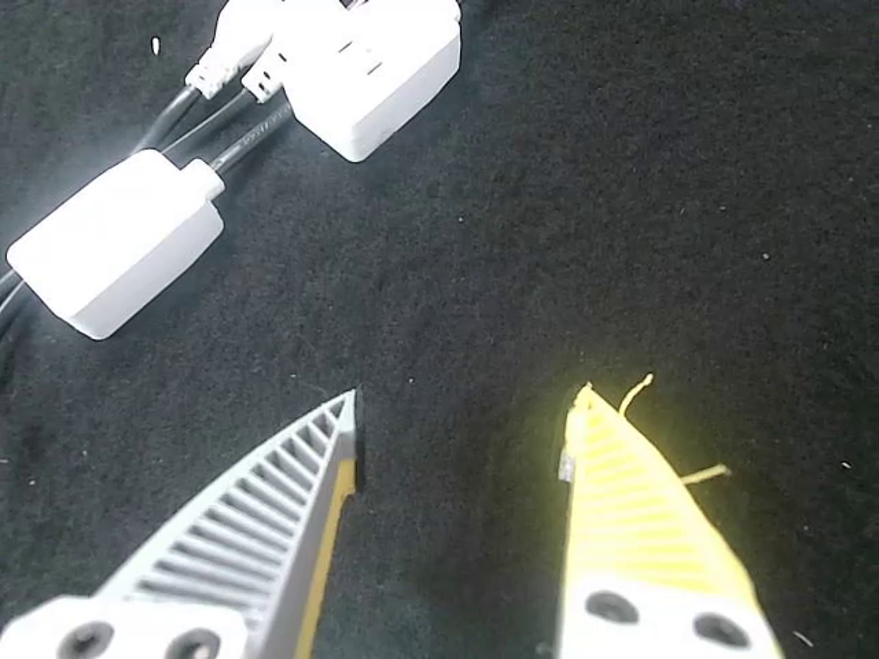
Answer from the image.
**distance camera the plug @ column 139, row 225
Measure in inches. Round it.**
about 7 inches

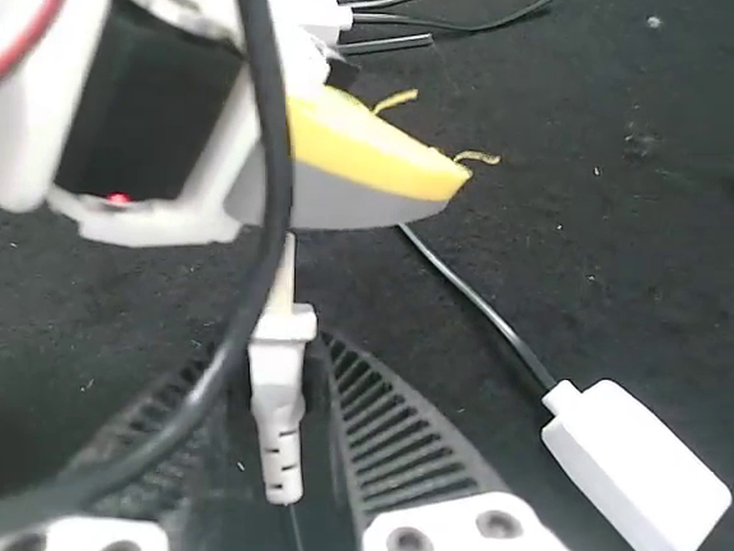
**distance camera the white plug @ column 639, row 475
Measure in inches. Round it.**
about 7 inches

